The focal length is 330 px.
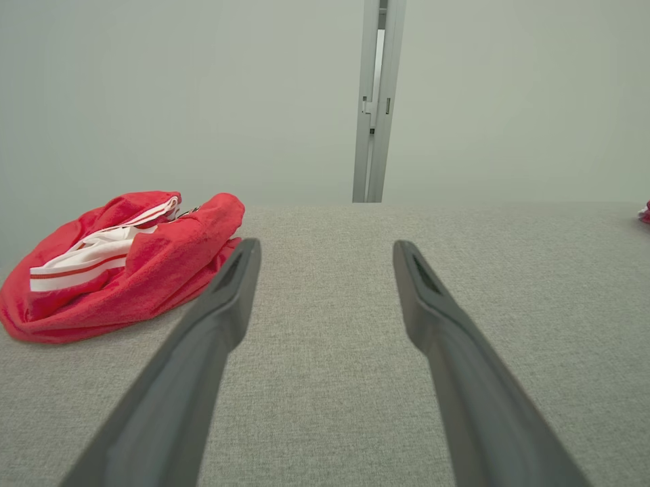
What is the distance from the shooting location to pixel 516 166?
849 millimetres

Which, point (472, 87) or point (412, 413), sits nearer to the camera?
point (412, 413)

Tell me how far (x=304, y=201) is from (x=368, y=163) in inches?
7.35

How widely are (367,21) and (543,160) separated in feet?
1.854

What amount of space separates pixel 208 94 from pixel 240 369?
653 millimetres

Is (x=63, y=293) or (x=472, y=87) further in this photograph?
(x=472, y=87)

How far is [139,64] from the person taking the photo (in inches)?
26.09

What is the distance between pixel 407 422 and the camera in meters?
0.219

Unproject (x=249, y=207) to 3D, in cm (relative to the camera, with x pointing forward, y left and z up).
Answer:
(49.5, 11.2, 5.4)

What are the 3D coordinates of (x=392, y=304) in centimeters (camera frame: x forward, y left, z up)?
(30.7, -6.2, -5.5)

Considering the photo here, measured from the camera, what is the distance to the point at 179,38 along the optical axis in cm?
64.8

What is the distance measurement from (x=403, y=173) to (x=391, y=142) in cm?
8.7

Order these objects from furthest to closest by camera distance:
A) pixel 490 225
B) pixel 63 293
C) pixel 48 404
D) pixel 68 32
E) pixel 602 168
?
pixel 602 168 → pixel 68 32 → pixel 490 225 → pixel 63 293 → pixel 48 404

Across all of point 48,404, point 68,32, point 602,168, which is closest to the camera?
point 48,404

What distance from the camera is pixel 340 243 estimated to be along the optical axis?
398 millimetres

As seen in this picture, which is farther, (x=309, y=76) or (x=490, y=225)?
(x=309, y=76)

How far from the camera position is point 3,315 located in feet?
0.863

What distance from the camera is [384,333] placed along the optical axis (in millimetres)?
277

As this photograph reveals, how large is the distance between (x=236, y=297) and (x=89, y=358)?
0.242m

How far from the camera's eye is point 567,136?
82.4 centimetres

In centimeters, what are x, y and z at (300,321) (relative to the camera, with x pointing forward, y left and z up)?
(28.5, 2.0, -6.7)

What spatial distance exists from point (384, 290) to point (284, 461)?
17.0 centimetres

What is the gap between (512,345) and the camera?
0.271 metres
